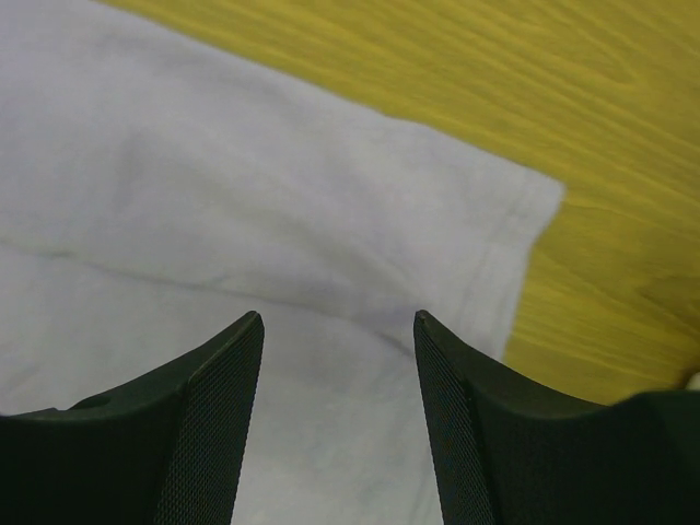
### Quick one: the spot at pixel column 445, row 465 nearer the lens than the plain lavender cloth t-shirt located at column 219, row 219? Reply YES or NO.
YES.

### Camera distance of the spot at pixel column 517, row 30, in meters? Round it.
0.22 meters.

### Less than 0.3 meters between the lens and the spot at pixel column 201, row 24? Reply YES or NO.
YES.

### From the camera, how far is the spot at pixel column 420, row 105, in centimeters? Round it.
21 centimeters.

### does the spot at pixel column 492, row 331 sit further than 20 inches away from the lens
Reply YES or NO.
NO.

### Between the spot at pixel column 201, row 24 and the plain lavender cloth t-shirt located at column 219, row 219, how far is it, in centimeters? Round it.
9 centimeters.

